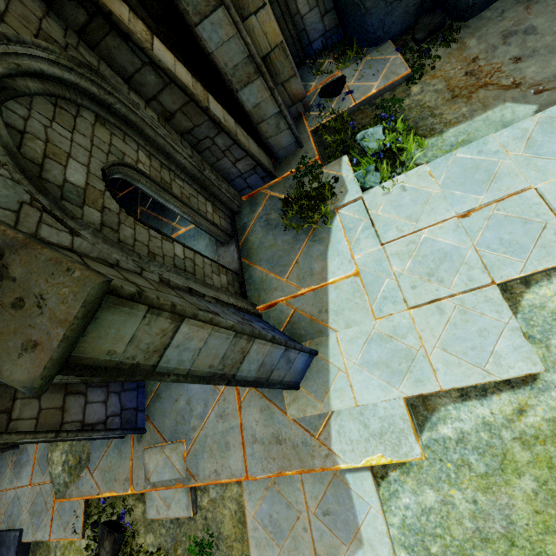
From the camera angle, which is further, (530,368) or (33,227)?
(530,368)

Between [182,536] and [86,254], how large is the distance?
211 inches

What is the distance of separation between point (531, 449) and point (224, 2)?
716 centimetres

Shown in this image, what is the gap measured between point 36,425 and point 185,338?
12.3ft

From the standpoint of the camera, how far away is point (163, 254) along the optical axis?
3.96m

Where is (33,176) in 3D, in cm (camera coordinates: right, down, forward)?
(-217, -90, 247)

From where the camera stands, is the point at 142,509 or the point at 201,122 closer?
the point at 201,122

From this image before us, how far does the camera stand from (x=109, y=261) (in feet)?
9.07

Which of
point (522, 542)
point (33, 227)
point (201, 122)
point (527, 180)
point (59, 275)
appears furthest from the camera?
point (201, 122)

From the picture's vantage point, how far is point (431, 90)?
5.39 m

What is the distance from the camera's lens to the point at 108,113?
12.7 ft

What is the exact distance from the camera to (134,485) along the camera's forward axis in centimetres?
549

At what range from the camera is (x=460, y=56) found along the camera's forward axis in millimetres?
5324

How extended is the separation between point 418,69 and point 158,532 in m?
10.3

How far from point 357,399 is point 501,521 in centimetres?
198

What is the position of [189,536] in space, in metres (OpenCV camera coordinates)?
(-1.54, 4.50, 4.84)

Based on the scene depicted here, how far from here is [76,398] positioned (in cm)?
489

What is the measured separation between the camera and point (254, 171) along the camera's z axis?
236 inches

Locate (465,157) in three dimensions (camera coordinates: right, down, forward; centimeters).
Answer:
(305, -196, 453)

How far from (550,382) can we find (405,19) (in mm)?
7190

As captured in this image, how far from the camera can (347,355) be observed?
14.4 feet

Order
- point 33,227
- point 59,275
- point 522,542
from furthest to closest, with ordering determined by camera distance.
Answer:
point 522,542, point 33,227, point 59,275

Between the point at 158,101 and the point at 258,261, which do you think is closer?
the point at 158,101
